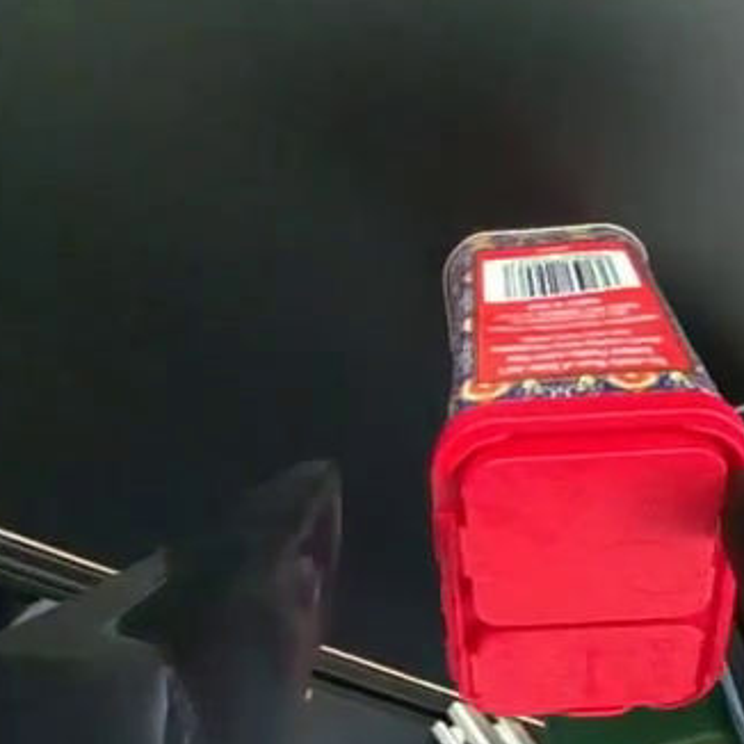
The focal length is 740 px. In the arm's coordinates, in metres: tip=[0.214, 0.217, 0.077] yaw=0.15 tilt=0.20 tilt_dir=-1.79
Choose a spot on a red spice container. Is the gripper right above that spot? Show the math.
Red spice container: at (589, 494)
Where the gripper would land: (542, 493)
Error right in the picture ≈ 0.006 m
Error up in the picture ≈ 0.005 m
Picture right, in the arm's axes = (cos(yaw), sin(yaw)) = (cos(0.15), sin(0.15)) = (0.989, 0.149)
Picture up, in the arm's axes = (-sin(yaw), cos(yaw)) = (-0.149, 0.989)
Move = error right × picture right + error up × picture up = 0.006 × (0.989, 0.149) + 0.005 × (-0.149, 0.989) = (0.005, 0.006) m
Goal = tip + move = (0.214, 0.217) + (0.005, 0.006) = (0.219, 0.223) m
Distance to move = √(0.005² + 0.006²) = 0.008 m
Lined up (within 0.02 m)? 0.008 < 0.02, so yes
